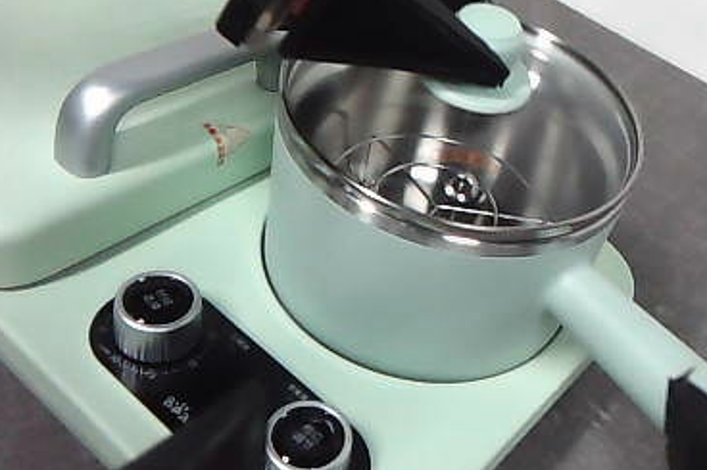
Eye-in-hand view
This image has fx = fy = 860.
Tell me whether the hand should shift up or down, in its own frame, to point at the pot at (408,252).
down
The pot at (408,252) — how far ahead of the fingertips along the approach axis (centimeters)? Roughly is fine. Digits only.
19
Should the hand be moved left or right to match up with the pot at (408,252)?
left
